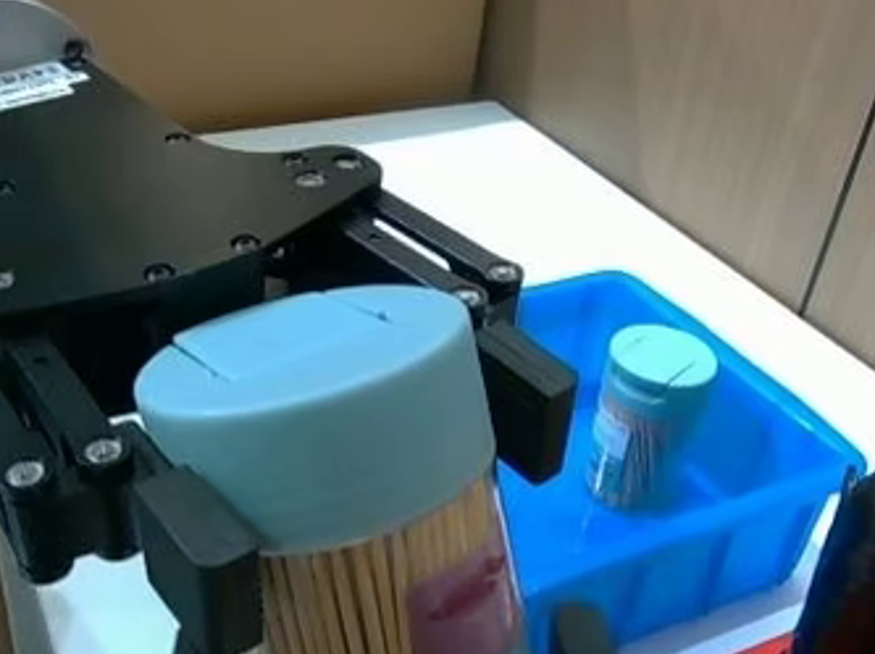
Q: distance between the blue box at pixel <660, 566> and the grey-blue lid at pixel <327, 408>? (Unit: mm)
320

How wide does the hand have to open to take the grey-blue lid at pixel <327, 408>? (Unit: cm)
4.2

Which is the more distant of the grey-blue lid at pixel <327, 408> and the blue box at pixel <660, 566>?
blue box

